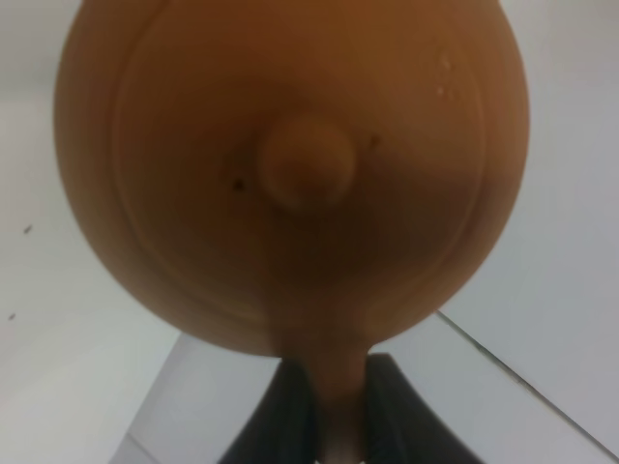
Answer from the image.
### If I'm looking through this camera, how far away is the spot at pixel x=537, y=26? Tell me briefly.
Measured from the camera, the spot at pixel x=537, y=26 is 377 millimeters away.

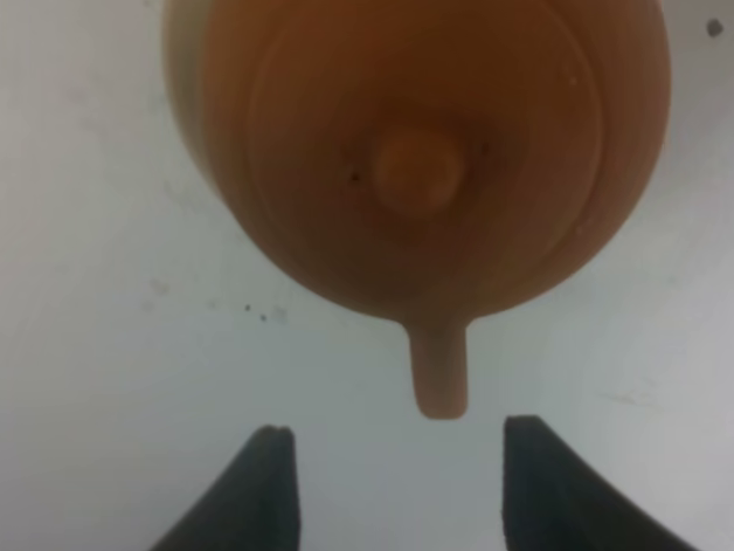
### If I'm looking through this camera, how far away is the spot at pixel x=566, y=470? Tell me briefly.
Measured from the camera, the spot at pixel x=566, y=470 is 95 millimeters away.

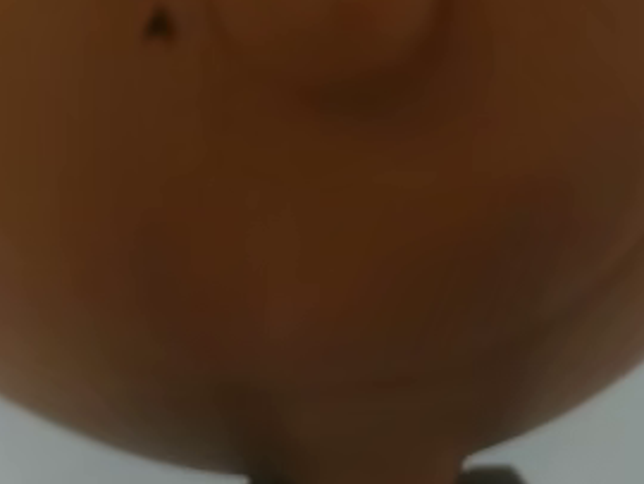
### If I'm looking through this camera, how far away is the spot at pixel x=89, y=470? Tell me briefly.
Measured from the camera, the spot at pixel x=89, y=470 is 216 millimeters away.

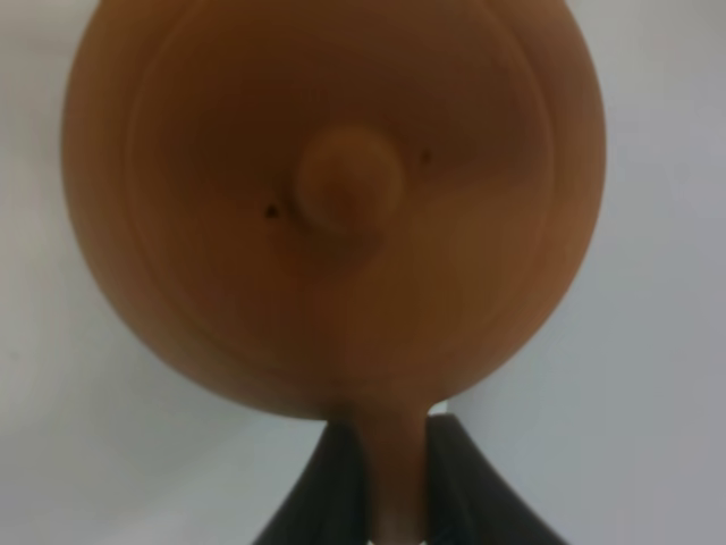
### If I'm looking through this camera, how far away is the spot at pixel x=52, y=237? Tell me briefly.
Measured from the camera, the spot at pixel x=52, y=237 is 142 millimeters away.

